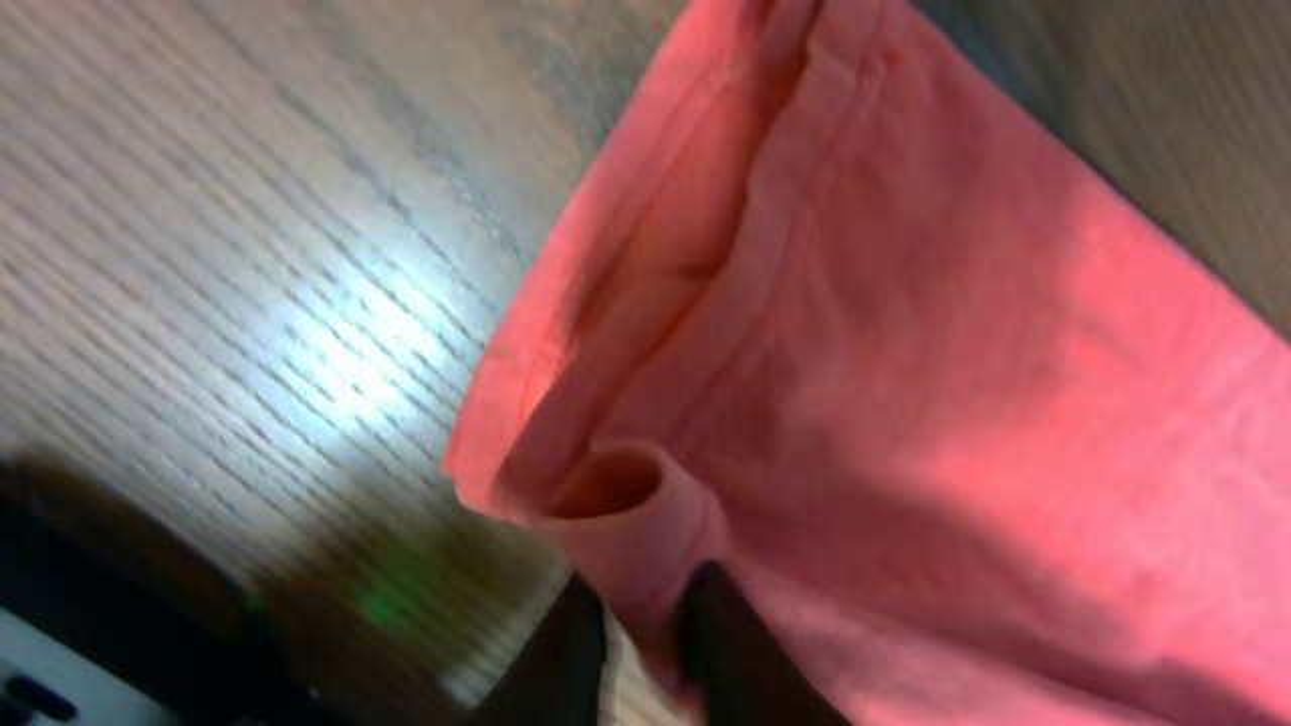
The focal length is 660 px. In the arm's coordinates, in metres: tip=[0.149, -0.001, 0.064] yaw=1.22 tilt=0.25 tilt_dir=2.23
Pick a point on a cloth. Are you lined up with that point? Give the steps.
Cloth: pixel (872, 374)
Going straight down, the gripper lands at: (611, 437)
Error right in the image: about 0.067 m
Error up in the image: about 0.012 m
Image right, in the arm's axes = (cos(yaw), sin(yaw)) = (cos(1.22), sin(1.22)) = (0.344, 0.939)
Image up, in the arm's axes = (-sin(yaw), cos(yaw)) = (-0.939, 0.344)
Move = error right * image right + error up * image up = 0.067 * (0.344, 0.939) + 0.012 * (-0.939, 0.344) = (0.012, 0.067) m
Goal = tip + move = (0.149, -0.001) + (0.012, 0.067) = (0.161, 0.066) m
Length of the move = sqrt(0.012^2 + 0.067^2) = 0.068 m
Lined up (within 0.02 m)? 0.068 >= 0.02, so no
